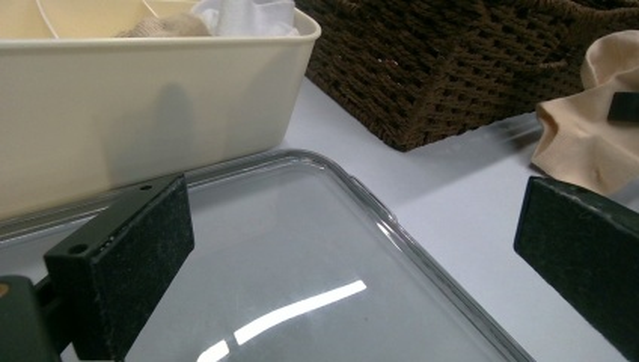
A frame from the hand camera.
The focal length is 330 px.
Input: Does the spot at (x=574, y=201) or the spot at (x=350, y=207) sit farther from the camera?
1) the spot at (x=350, y=207)
2) the spot at (x=574, y=201)
Output: 1
Input: Is it the case that the spot at (x=510, y=306) lies farther from the camera than the spot at (x=184, y=279)?
1) No
2) Yes
Output: 2
Input: Could you check if the spot at (x=193, y=220) is closer to the camera than 9 centimeters?
1) Yes
2) No
Output: 2
Input: Find the distance between the spot at (x=406, y=195) and the camera.
1) 22 centimeters
2) 43 centimeters
3) 84 centimeters
4) 166 centimeters
Output: 1
Input: Depth of the spot at (x=278, y=107) from the viewer?
1) 9 centimeters
2) 19 centimeters
3) 4 centimeters
4) 2 centimeters
Output: 2
Input: Not the pixel distance, the real one: how far is the spot at (x=278, y=107) from the spot at (x=406, y=195)?
1) 20 centimeters
2) 10 centimeters
Output: 2
